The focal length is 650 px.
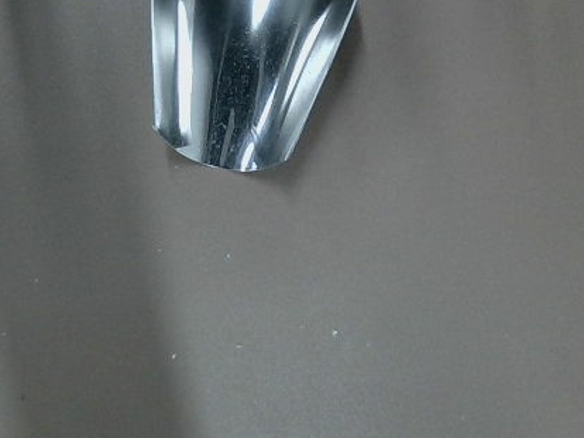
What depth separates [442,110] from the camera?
0.336 metres

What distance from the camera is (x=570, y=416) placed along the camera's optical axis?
1.163 ft

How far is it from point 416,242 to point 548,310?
0.077 meters

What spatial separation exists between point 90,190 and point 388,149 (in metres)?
0.155

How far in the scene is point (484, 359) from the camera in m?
0.349

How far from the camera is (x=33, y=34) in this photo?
0.322 m

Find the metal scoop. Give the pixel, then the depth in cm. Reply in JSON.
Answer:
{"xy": [250, 13], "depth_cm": 30.3}

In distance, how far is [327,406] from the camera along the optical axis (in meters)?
0.348

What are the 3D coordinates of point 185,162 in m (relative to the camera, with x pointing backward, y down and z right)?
(-0.332, -0.029, -0.055)

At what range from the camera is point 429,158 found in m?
0.338

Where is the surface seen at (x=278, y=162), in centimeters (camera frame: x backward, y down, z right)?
(-31.8, -2.8, -0.7)

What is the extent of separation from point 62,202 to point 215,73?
0.104 meters

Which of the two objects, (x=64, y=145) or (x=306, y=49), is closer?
(x=306, y=49)

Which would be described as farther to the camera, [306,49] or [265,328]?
[265,328]

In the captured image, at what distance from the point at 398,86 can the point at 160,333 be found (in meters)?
0.177

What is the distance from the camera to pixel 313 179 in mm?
336

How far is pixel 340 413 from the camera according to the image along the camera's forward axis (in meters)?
0.348
